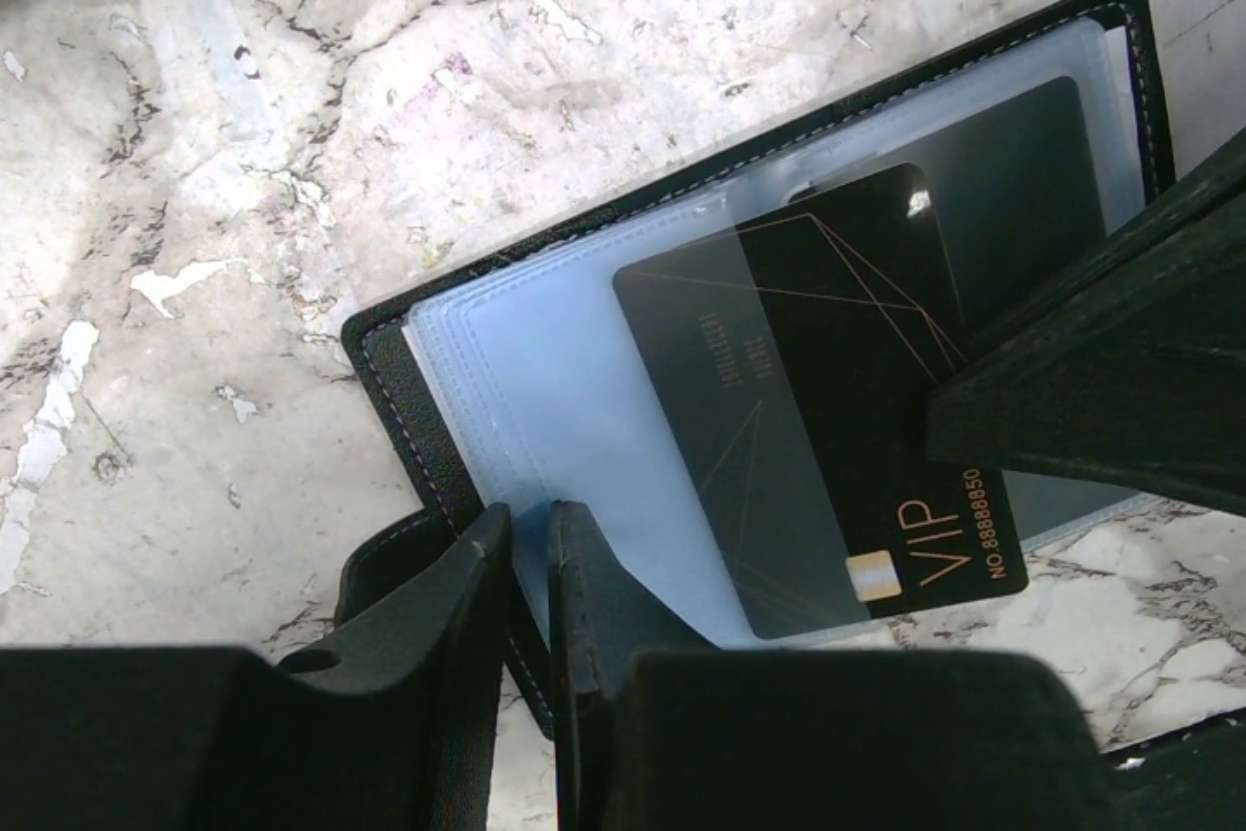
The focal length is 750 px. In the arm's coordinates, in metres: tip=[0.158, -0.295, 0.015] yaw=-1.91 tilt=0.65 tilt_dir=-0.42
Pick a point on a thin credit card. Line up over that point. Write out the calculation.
Thin credit card: at (791, 315)
Where the gripper would land: (531, 514)
Offset right in the image ≈ 0.049 m
Offset up in the image ≈ 0.039 m
Image right, in the arm's axes = (cos(yaw), sin(yaw)) = (cos(-1.91), sin(-1.91)) = (-0.333, -0.943)
Image up, in the arm's axes = (-sin(yaw), cos(yaw)) = (0.943, -0.333)
Move = offset right × image right + offset up × image up = 0.049 × (-0.333, -0.943) + 0.039 × (0.943, -0.333) = (0.020, -0.059) m
Target = tip + move = (0.158, -0.295) + (0.020, -0.059) = (0.178, -0.354) m
Length of the move = √(0.020² + (-0.059)²) = 0.062 m
Lined up before the move (within 0.02 m)? 0.062 ≥ 0.02, so no
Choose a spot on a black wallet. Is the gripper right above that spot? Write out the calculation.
Black wallet: at (395, 554)
Where the gripper would land: (531, 514)
Offset right in the image ≈ -0.027 m
Offset up in the image ≈ -0.010 m
Image right, in the arm's axes = (cos(yaw), sin(yaw)) = (cos(-1.91), sin(-1.91)) = (-0.333, -0.943)
Image up, in the arm's axes = (-sin(yaw), cos(yaw)) = (0.943, -0.333)
Move = offset right × image right + offset up × image up = -0.027 × (-0.333, -0.943) + (-0.010) × (0.943, -0.333) = (0.000, 0.029) m
Target = tip + move = (0.158, -0.295) + (0.000, 0.029) = (0.158, -0.266) m
Length of the move = √(0.000² + 0.029²) = 0.029 m
Lined up (within 0.02 m)? 0.029 ≥ 0.02, so no
